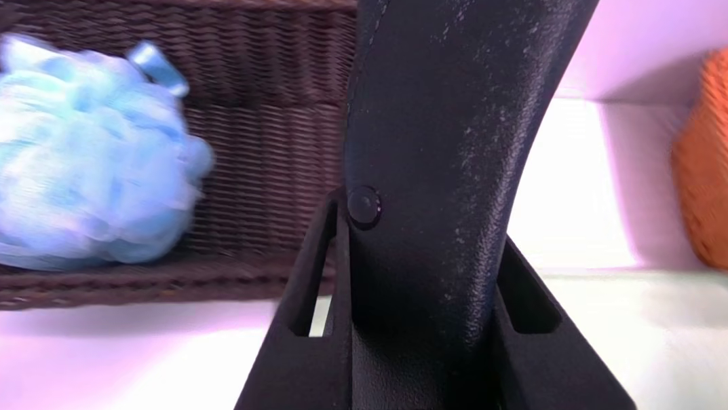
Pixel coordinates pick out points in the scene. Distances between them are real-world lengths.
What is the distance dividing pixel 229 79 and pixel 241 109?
1.25 inches

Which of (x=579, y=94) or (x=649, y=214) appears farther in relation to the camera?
(x=579, y=94)

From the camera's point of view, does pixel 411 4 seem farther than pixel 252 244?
No

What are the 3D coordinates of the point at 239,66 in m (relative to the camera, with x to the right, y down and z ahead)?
(-0.094, -0.104, 0.334)

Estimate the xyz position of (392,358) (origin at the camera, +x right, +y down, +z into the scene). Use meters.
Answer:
(0.006, 0.033, 0.093)

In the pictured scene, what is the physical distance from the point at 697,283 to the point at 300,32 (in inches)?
14.84

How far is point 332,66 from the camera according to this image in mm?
341

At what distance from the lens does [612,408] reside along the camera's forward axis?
63 mm

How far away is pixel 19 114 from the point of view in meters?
0.218

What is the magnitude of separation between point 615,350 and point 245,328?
0.285 meters

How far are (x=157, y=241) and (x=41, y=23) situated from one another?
0.177 m

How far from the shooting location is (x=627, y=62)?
1.184 feet

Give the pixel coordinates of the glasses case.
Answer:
(451, 137)

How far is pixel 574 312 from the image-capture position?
0.342m

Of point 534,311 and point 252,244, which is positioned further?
point 252,244

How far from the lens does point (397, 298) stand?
0.292 feet

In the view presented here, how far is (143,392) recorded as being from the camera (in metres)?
0.300

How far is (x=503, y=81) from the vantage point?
0.070 m
